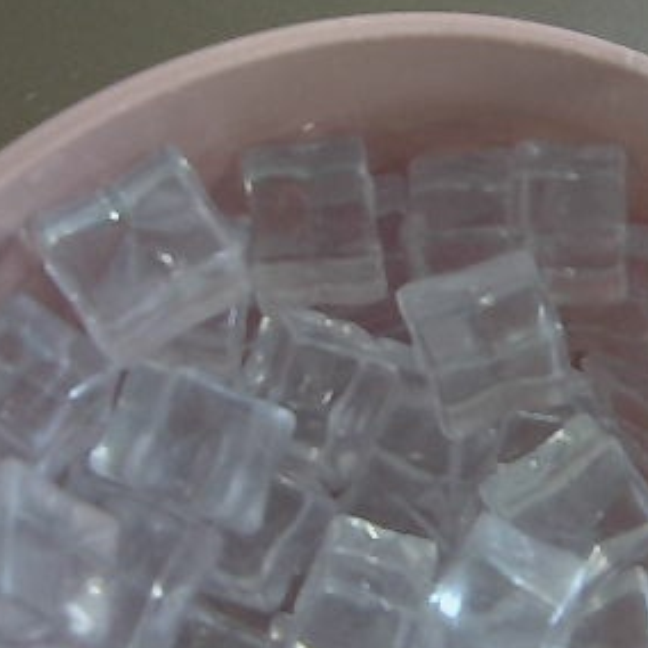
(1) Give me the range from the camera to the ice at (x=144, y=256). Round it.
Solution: Around 16 centimeters.
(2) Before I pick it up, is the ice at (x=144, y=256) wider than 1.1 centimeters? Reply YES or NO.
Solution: YES
